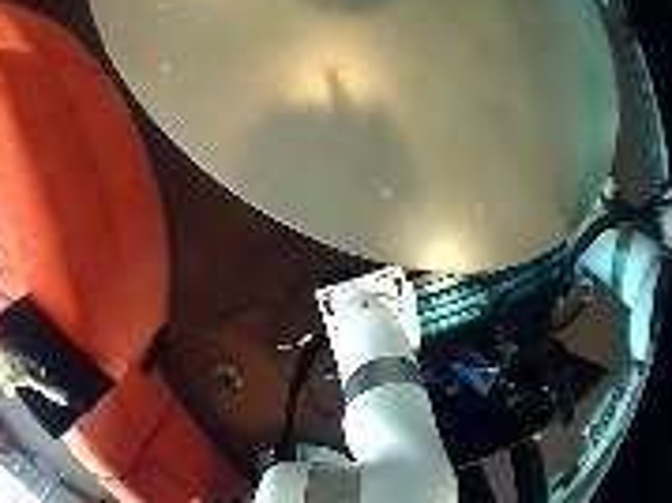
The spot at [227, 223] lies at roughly 0.991 metres from the camera.
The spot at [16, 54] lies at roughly 0.280 metres from the camera.
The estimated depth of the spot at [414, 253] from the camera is 0.345 metres.
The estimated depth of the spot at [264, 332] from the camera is 1.174 metres.
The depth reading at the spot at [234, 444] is 1.487 metres.
